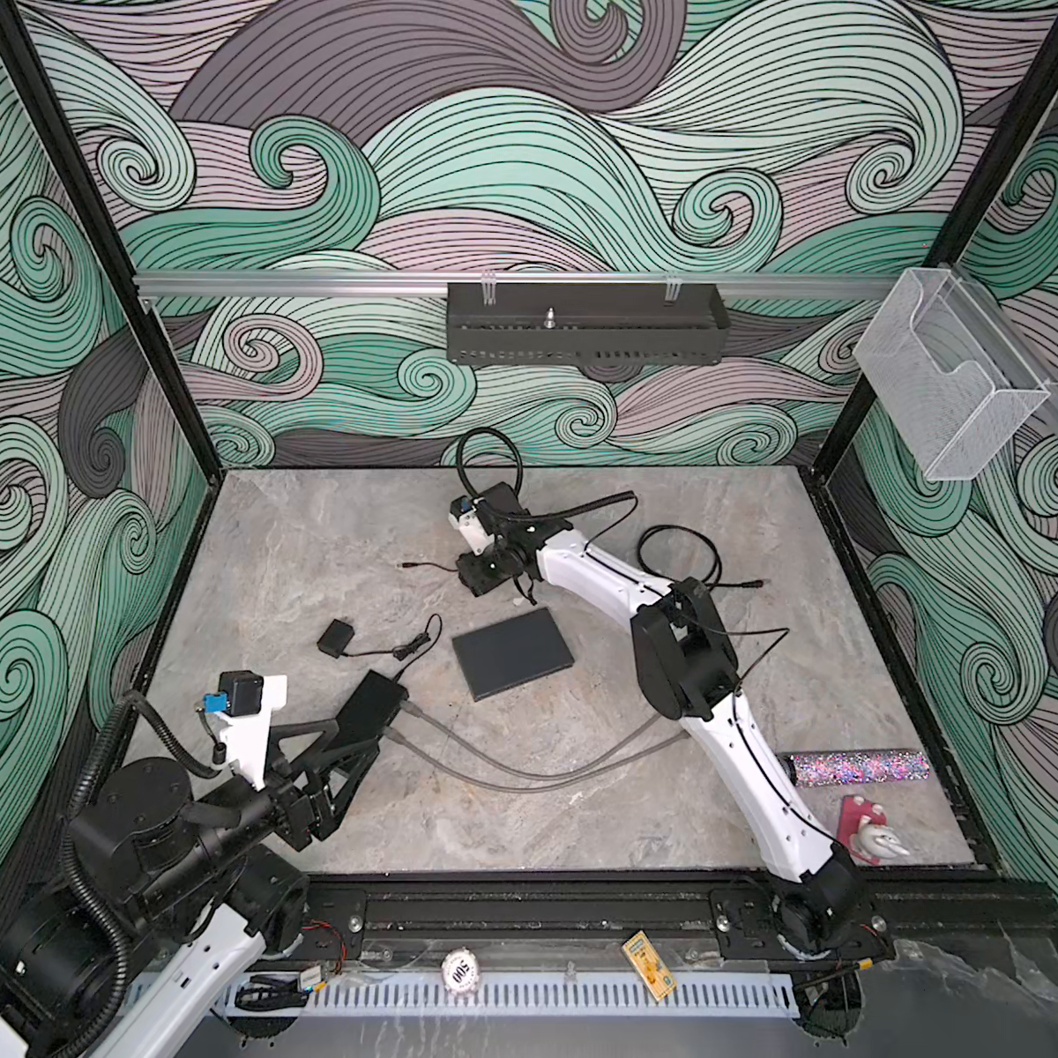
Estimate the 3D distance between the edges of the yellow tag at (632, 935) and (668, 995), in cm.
6.6
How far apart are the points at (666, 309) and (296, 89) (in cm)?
58.4
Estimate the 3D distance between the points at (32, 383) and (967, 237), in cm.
127.8
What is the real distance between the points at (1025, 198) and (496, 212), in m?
0.686
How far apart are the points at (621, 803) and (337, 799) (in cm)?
44.6
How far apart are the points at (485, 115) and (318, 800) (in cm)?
82.6
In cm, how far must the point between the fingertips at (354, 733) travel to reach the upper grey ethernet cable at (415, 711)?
31.8
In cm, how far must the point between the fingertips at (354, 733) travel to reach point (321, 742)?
3.9
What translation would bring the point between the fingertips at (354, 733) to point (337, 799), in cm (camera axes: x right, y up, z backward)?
-0.3, -3.7, 5.9
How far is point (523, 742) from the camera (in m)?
0.896
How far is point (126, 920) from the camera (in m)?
0.441
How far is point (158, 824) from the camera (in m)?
0.424
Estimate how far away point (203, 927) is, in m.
0.621
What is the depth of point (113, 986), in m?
0.410
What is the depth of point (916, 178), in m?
0.889
